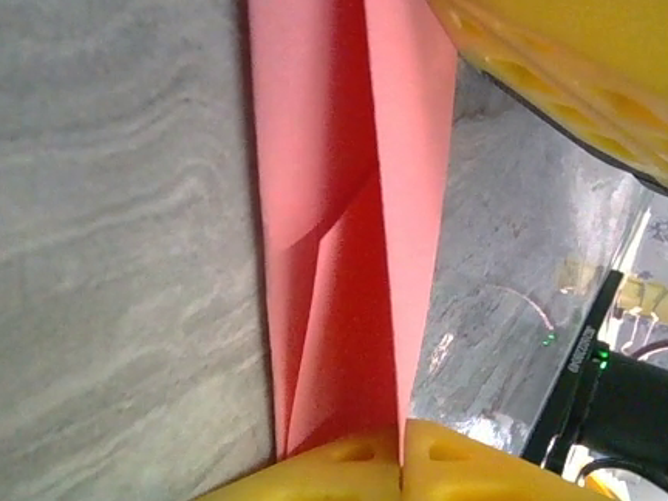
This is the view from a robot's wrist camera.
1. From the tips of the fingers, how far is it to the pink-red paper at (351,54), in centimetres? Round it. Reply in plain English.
The distance separating the pink-red paper at (351,54) from the fingertips is 6 centimetres.
